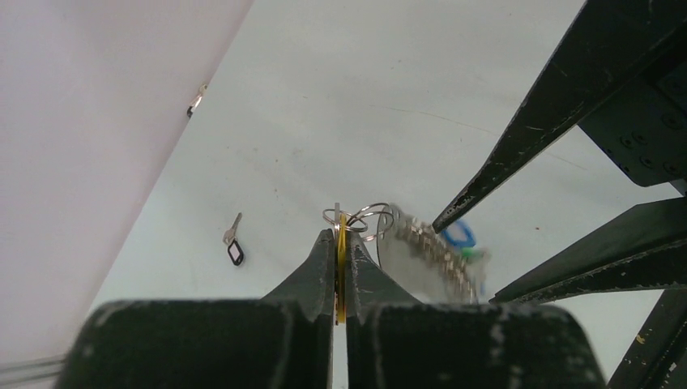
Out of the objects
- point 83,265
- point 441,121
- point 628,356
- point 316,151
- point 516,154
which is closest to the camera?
point 516,154

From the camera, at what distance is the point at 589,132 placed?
0.15m

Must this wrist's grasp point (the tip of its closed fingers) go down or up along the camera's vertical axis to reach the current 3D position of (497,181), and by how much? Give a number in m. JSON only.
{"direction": "up", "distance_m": 0.024}

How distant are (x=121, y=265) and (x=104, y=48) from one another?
0.38 metres

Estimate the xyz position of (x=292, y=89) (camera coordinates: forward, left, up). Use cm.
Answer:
(54.6, 8.3, 16.5)

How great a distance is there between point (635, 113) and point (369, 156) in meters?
0.34

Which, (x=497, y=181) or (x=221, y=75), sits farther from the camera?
(x=221, y=75)

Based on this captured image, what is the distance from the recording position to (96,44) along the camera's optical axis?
1.668ft

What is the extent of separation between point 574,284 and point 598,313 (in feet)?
0.81

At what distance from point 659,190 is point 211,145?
602mm

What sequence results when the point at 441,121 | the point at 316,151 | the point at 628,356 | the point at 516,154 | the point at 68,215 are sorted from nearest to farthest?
1. the point at 516,154
2. the point at 628,356
3. the point at 441,121
4. the point at 316,151
5. the point at 68,215

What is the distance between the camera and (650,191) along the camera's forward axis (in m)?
0.31

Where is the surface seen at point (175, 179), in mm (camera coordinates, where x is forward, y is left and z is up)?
(634, 312, 28)

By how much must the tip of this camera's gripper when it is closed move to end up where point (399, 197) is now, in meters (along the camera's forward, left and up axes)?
(0.272, -0.066, 0.016)

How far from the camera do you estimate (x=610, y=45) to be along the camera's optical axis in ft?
0.29

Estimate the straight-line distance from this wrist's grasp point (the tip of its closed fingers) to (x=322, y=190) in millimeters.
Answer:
329

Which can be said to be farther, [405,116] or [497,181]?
[405,116]

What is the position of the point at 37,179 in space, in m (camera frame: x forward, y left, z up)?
(0.528, 0.472, 0.024)

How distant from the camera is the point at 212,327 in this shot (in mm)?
33

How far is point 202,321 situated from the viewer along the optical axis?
0.109 ft

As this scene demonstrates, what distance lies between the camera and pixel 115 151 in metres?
0.59

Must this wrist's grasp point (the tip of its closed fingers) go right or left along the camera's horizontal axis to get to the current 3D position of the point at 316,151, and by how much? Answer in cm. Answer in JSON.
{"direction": "left", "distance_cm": 4.1}

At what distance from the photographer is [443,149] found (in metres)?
0.41

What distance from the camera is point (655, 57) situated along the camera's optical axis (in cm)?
8.5

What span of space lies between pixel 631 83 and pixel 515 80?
30.3cm

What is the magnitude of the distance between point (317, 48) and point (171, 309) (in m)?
0.56

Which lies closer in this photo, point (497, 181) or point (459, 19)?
point (497, 181)
